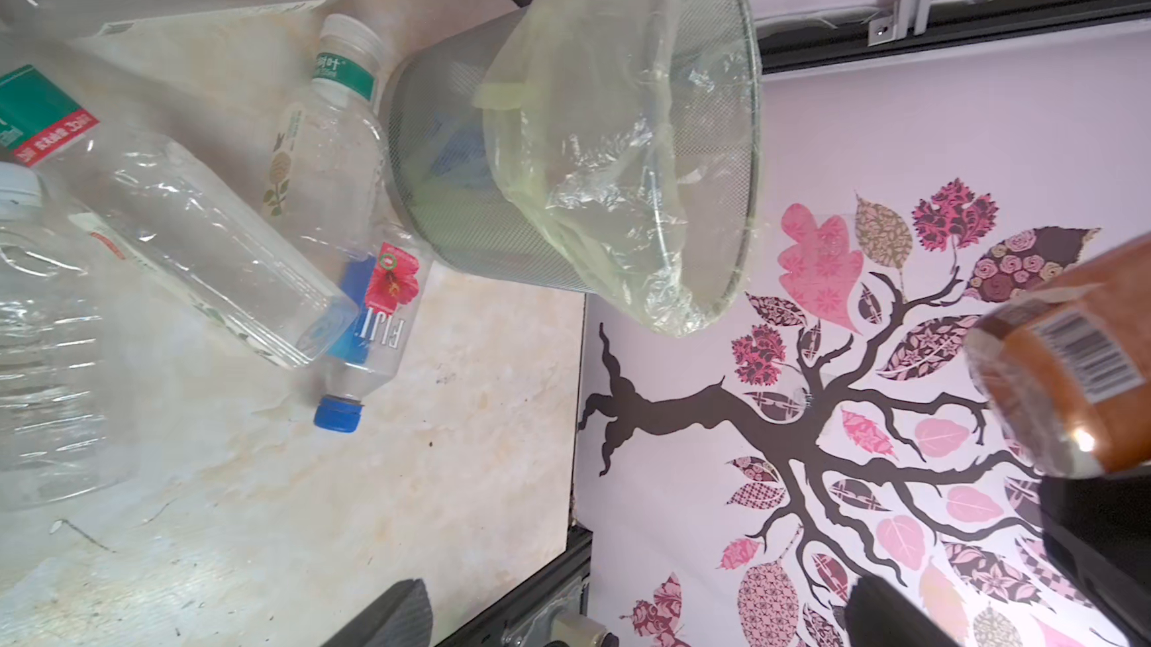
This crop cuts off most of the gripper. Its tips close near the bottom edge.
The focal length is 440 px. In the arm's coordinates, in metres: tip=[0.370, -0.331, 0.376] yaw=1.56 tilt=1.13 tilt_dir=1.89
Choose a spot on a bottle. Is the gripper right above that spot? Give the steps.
Bottle: at (132, 187)
Going straight down, the gripper lands at: (57, 399)
Gap right in the picture ≈ 0.040 m
Gap up in the picture ≈ 0.112 m
Picture right, in the arm's axes = (cos(yaw), sin(yaw)) = (cos(1.56), sin(1.56)) = (0.011, 1.000)
Picture up, in the arm's axes = (-sin(yaw), cos(yaw)) = (-1.000, 0.011)
Move = gap right × picture right + gap up × picture up = 0.040 × (0.011, 1.000) + 0.112 × (-1.000, 0.011) = (-0.112, 0.041) m
New position = tip + move = (0.370, -0.331) + (-0.112, 0.041) = (0.258, -0.290) m
Length of the move = √((-0.112)² + 0.041²) = 0.119 m
Lined up (within 0.02 m)? 0.119 ≥ 0.02, so no
